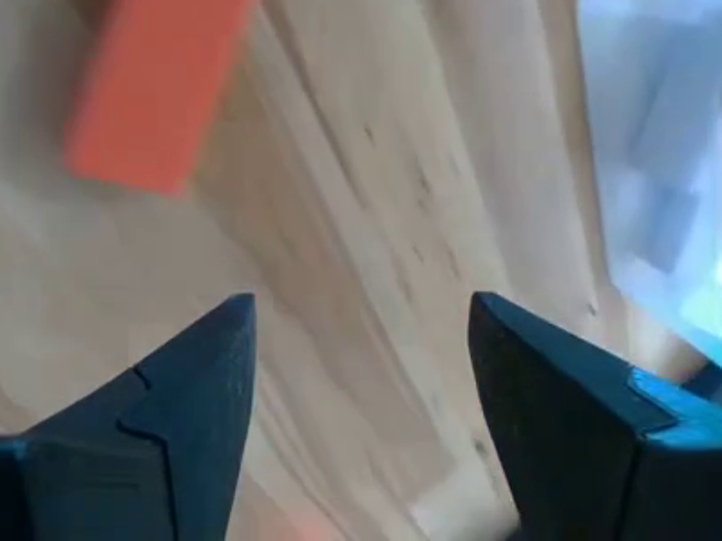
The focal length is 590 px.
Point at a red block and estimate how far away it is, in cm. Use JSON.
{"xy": [158, 62], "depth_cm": 14.2}
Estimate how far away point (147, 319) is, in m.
0.189
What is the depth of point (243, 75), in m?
0.173
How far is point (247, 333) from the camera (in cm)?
9.3
